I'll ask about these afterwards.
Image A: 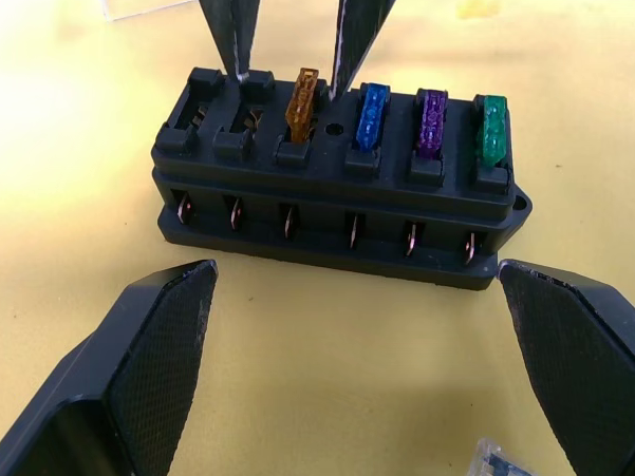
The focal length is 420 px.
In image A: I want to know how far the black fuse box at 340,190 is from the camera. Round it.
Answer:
Approx. 4 in.
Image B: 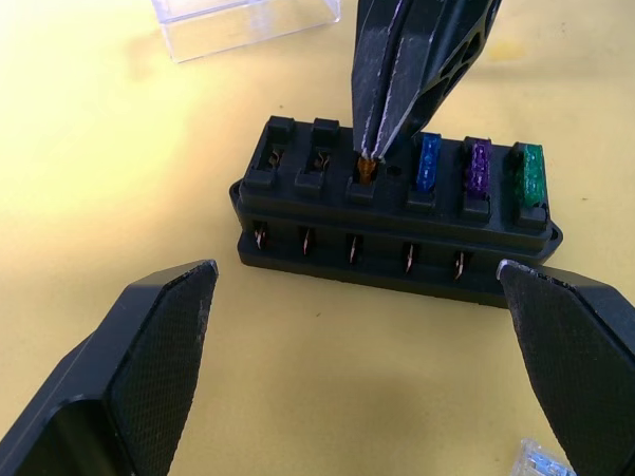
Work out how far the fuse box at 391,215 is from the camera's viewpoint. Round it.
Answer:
Approx. 5 in.
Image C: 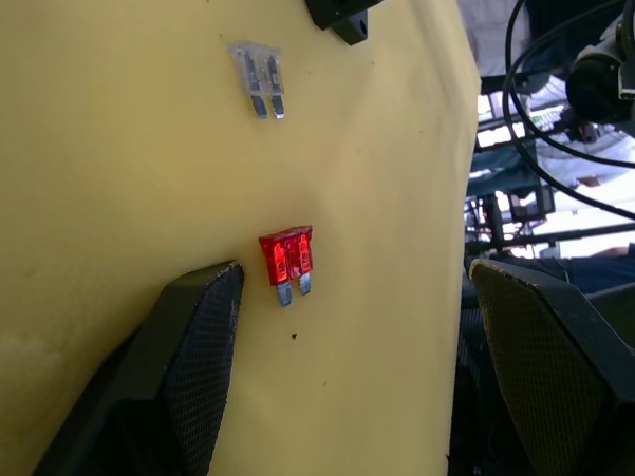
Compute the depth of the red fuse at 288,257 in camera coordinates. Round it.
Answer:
Approx. 4 in.
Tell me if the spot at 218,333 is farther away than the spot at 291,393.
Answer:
No.
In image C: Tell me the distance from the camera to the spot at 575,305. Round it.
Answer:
Approx. 3 in.
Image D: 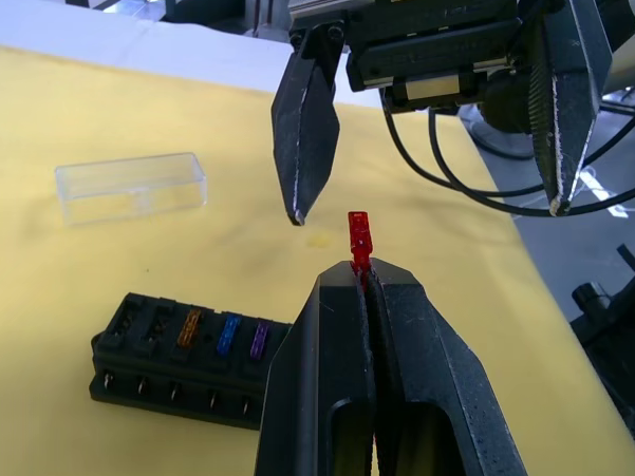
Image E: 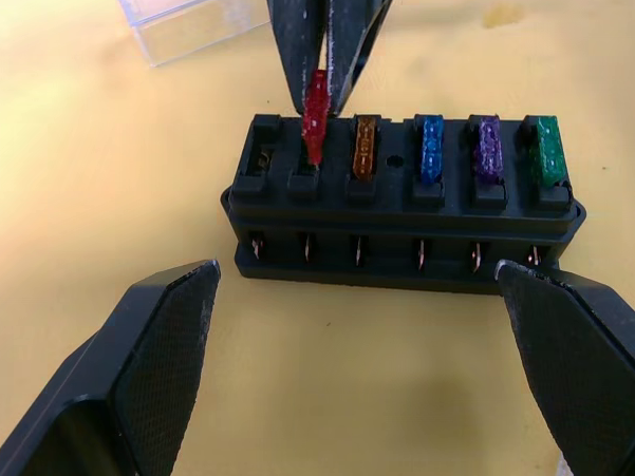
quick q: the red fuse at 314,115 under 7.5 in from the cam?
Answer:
Yes.
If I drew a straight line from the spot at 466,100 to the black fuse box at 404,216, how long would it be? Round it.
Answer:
Approx. 3 in.
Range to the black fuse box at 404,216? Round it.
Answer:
Approx. 4 in.
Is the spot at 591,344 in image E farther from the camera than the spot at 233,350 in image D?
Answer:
No.
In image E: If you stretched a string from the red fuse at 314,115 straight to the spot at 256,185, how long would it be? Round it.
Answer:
Approx. 1 in.
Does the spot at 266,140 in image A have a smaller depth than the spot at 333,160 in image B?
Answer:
Yes.
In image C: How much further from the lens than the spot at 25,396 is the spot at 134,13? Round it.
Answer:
Approx. 1 in.
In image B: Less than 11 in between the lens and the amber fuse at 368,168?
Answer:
Yes.
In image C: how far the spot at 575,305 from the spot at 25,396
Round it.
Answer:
Approx. 3 in.
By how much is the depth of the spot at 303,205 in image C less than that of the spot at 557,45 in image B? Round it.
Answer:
3 in.
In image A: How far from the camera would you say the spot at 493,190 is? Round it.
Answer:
Approx. 4 in.
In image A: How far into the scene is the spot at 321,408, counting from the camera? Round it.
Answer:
Approx. 4 in.
